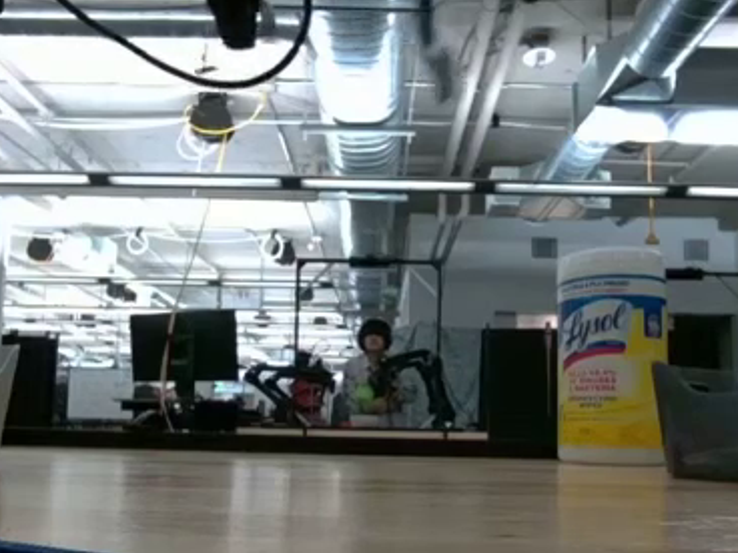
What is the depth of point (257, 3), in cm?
41.3
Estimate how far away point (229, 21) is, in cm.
39.0
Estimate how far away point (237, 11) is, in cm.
38.5
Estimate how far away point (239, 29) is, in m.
0.396
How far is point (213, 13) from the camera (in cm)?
38.9
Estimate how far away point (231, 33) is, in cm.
39.8
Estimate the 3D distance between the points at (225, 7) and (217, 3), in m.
0.005
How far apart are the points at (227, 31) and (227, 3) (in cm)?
1.9
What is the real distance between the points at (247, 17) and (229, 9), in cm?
1.1
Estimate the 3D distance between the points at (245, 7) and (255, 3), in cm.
3.6
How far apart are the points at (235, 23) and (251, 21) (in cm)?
1.0
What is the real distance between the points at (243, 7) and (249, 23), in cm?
1.1
